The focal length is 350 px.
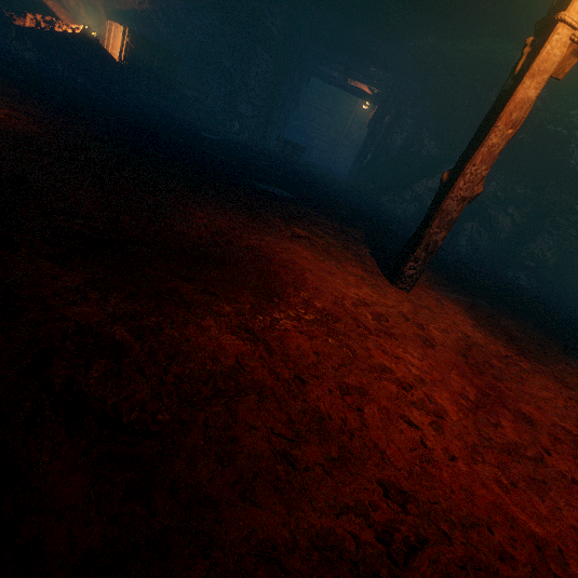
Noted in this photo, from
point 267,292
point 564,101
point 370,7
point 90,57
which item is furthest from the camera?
point 370,7

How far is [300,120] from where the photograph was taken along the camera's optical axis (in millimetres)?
23275

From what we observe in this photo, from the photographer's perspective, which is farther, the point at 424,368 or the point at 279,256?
the point at 279,256

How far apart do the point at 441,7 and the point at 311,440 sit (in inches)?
387

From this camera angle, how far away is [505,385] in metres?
3.16

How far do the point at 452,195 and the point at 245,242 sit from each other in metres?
2.40

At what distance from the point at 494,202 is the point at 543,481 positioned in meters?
10.9

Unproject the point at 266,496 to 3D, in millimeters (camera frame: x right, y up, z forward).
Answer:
(-84, -743, 1201)

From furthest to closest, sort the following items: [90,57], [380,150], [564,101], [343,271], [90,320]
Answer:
[380,150]
[90,57]
[564,101]
[343,271]
[90,320]

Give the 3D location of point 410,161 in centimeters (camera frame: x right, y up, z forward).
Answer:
(450, 475, 1355)

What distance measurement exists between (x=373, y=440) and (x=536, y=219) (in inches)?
459

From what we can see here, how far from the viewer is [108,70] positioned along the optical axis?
33.5 ft

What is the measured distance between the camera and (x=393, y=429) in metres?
1.88

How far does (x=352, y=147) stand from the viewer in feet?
78.3

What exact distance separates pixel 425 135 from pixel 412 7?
503 centimetres

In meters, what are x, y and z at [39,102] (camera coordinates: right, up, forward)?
(-4.08, 3.04, 5.53)

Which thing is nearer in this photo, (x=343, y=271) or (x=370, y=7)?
(x=343, y=271)

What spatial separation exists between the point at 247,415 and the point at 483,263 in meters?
11.2

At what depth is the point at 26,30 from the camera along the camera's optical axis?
937 centimetres

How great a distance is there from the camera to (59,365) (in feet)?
4.20

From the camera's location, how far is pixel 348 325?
2.75 meters

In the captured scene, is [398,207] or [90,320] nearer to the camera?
[90,320]

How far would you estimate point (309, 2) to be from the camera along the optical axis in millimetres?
13026
